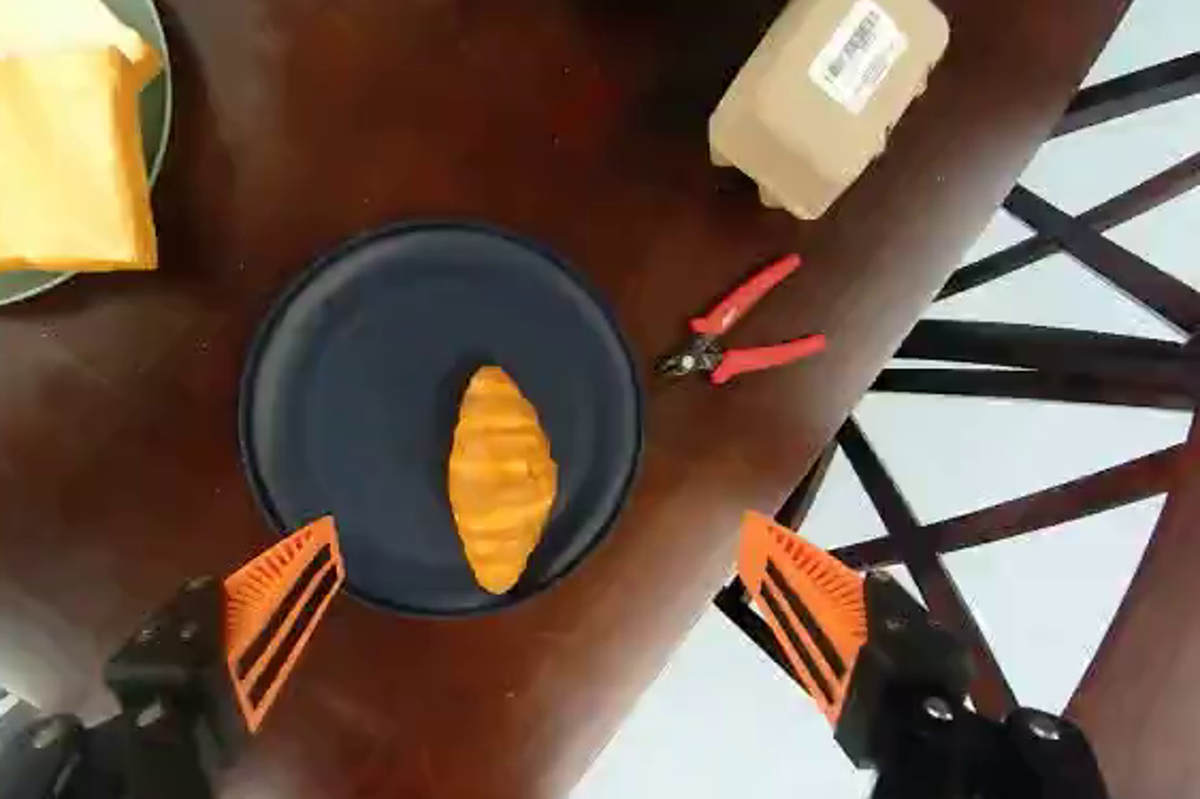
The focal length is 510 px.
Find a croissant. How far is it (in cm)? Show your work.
Location: (501, 471)
Endpoints: (501, 369), (501, 591)
Apparent size = 591 - 369 = 222 px
Real size ≈ 14.5 cm
Depth = focal length × real size / apparent size = 510 × 14.5 / 222 = 33.3 cm
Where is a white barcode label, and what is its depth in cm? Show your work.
Location: (862, 54)
Endpoints: (831, 34), (887, 74)
Apparent size = √((887 - 831)² + (74 - 34)²) = 69 px
Real size ≈ 4.1 cm
Depth = focal length × real size / apparent size = 510 × 4.1 / 69 = 30.3 cm
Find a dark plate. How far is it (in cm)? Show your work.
Location: (363, 359)
Endpoints: (289, 287), (596, 542)
Apparent size = √((596 - 289)² + (542 - 287)²) = 399 px
Real size ≈ 26.2 cm
Depth = focal length × real size / apparent size = 510 × 26.2 / 399 = 33.5 cm
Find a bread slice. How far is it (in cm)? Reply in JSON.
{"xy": [18, 3], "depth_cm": 27.4}
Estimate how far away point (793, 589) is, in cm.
14.3
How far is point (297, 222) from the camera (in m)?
0.331
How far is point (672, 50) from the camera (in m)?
0.349
